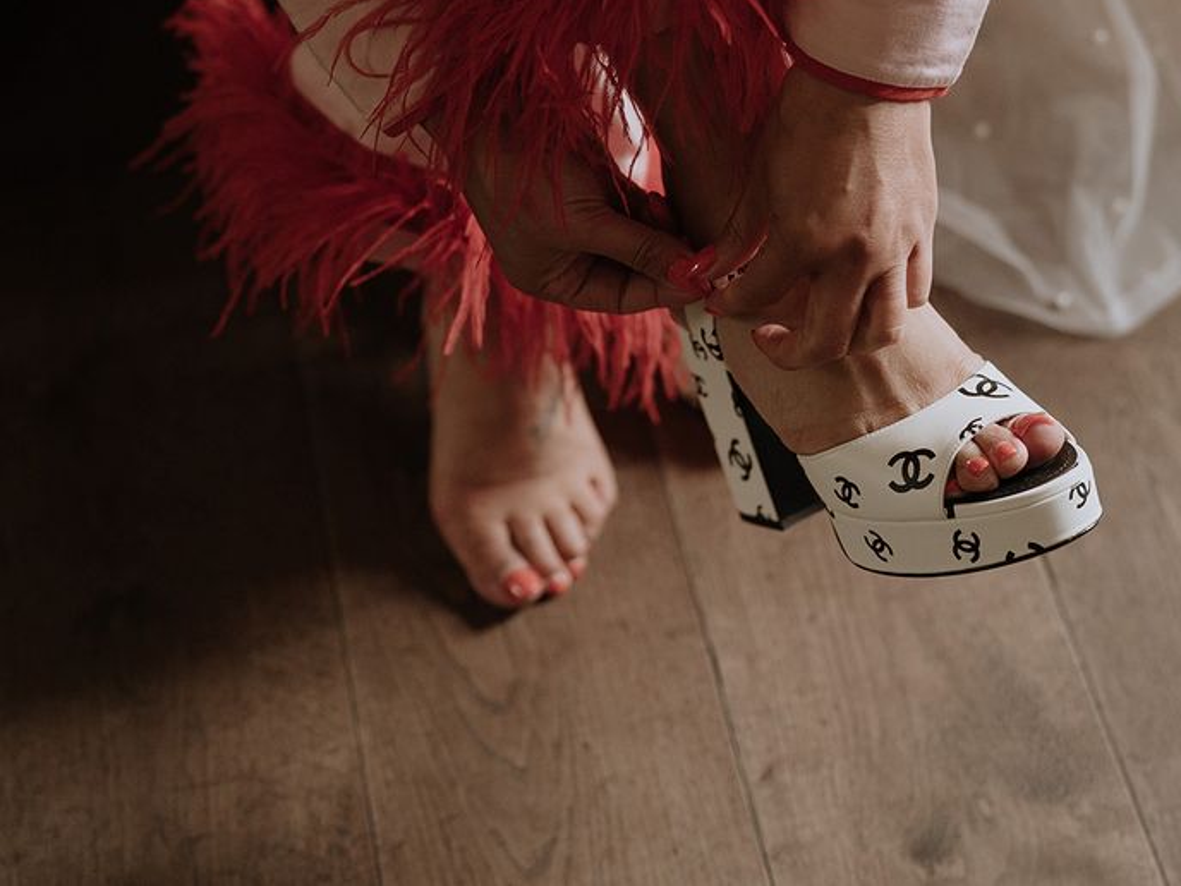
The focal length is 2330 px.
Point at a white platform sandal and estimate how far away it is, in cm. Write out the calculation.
Location: (896, 474)
Edge pixels: (708, 423), (1092, 526)
Apparent size = √((1092 − 708)² + (526 − 423)²) = 398 px
Actual size ≈ 20.0 cm
Depth = focal length × actual size ÷ apparent size = 2330 × 20.0 ÷ 398 = 117.1 cm
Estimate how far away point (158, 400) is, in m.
1.480
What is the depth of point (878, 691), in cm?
133.4
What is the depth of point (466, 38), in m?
1.151
